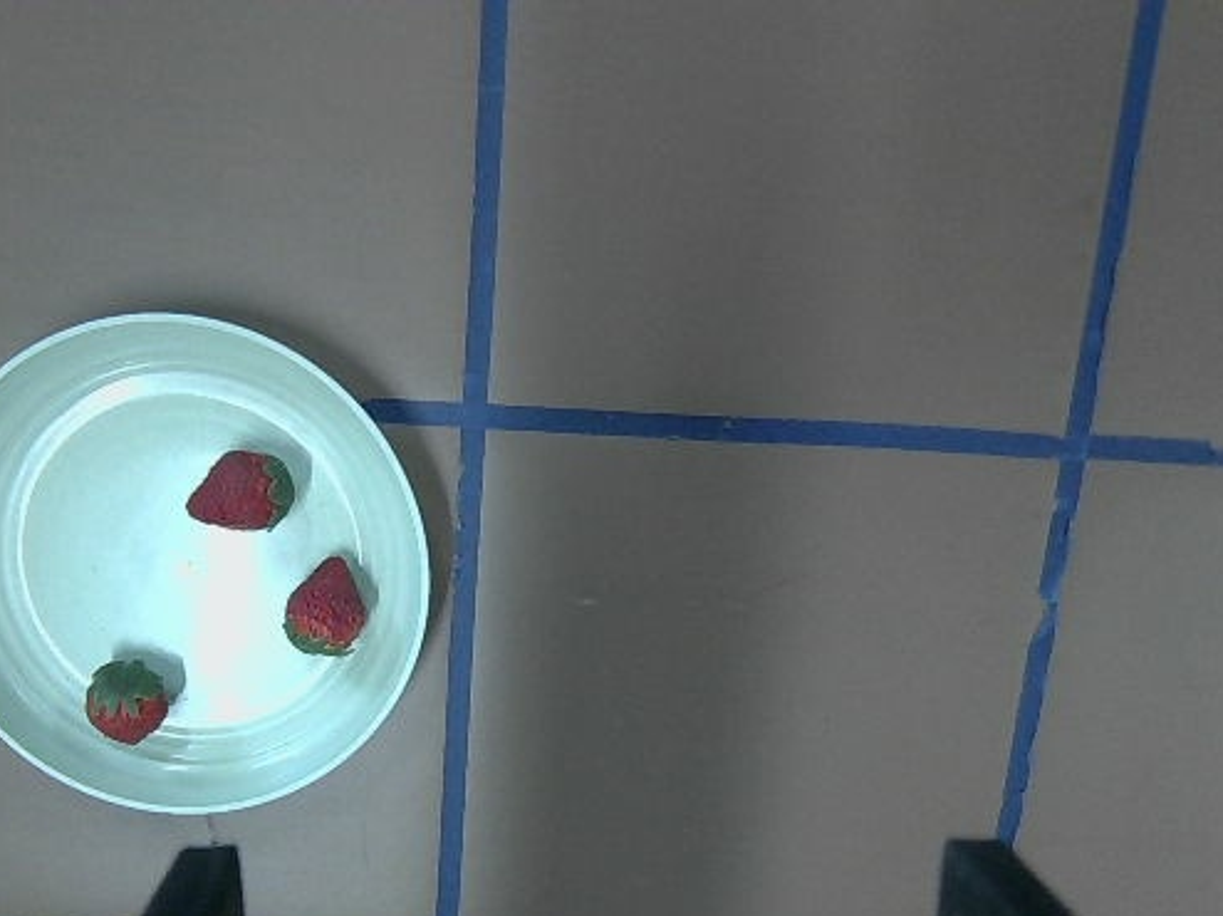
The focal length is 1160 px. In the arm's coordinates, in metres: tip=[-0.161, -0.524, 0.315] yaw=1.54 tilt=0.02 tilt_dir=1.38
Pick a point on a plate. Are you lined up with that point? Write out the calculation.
Plate: pixel (65, 558)
Going straight down, the gripper lands at: (539, 525)
Error right in the picture ≈ -0.190 m
Error up in the picture ≈ -0.010 m
Picture right, in the arm's axes = (cos(yaw), sin(yaw)) = (cos(1.54), sin(1.54)) = (0.031, 1.000)
Picture up, in the arm's axes = (-sin(yaw), cos(yaw)) = (-1.000, 0.031)
Move = error right * picture right + error up * picture up = -0.190 * (0.031, 1.000) + (-0.010) * (-1.000, 0.031) = (0.004, -0.190) m
Goal = tip + move = (-0.161, -0.524) + (0.004, -0.190) = (-0.157, -0.714) m
Distance to move = sqrt(0.004^2 + (-0.190)^2) = 0.190 m
Lined up (within 0.02 m)? 0.190 >= 0.02, so no
